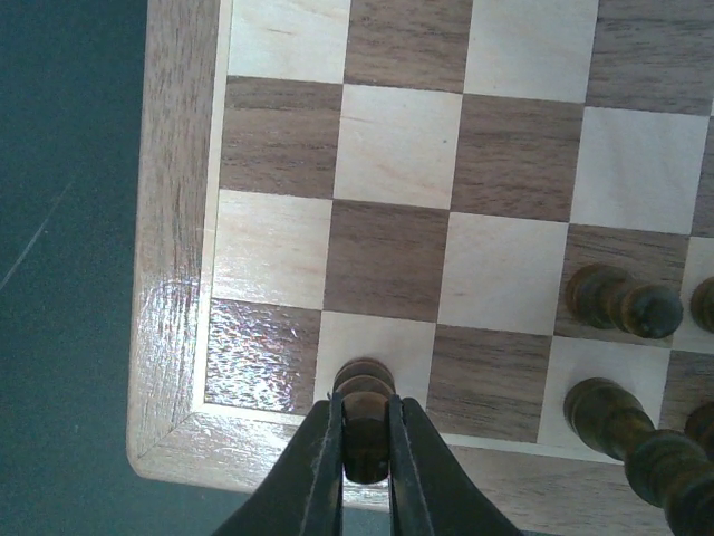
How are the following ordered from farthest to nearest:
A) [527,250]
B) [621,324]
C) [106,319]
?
[106,319] → [527,250] → [621,324]

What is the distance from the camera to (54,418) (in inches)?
5.95

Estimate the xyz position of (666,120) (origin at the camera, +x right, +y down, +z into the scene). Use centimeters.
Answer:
(7.8, -3.7, 10.8)

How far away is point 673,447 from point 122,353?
0.154 m

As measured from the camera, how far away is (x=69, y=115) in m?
0.142

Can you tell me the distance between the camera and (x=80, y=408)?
0.150 meters

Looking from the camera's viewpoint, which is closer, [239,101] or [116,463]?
[239,101]

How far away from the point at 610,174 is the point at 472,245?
39 millimetres

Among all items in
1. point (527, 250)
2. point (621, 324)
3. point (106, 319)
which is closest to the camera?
point (621, 324)

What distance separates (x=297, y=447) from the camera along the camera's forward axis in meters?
0.069

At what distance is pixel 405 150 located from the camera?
11.2cm

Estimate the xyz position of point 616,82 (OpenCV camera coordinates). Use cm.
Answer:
(6.6, -4.7, 10.8)

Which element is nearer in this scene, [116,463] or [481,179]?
[481,179]

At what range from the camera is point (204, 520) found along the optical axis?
0.151 meters

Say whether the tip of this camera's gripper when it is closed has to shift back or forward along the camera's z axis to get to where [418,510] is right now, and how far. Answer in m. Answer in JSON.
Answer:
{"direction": "back", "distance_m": 0.041}

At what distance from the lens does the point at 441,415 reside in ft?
0.387

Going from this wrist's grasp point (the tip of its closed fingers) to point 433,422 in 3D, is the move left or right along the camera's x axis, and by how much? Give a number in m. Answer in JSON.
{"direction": "right", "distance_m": 0.019}

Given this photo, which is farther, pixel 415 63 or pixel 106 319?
pixel 106 319

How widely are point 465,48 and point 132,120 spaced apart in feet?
0.346

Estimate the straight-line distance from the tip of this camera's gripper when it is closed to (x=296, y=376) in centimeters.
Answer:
3.0

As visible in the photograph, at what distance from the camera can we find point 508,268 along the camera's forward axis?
0.113 m

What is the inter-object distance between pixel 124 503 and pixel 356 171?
140mm

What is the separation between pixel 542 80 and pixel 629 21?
0.97 inches

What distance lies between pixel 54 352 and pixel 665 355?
0.189 m

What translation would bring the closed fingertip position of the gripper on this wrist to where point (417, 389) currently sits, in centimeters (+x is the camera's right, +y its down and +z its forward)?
(1.5, -0.1, 2.2)

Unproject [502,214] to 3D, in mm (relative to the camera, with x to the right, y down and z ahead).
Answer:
(39, -14, 112)

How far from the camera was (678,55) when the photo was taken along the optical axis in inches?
4.18
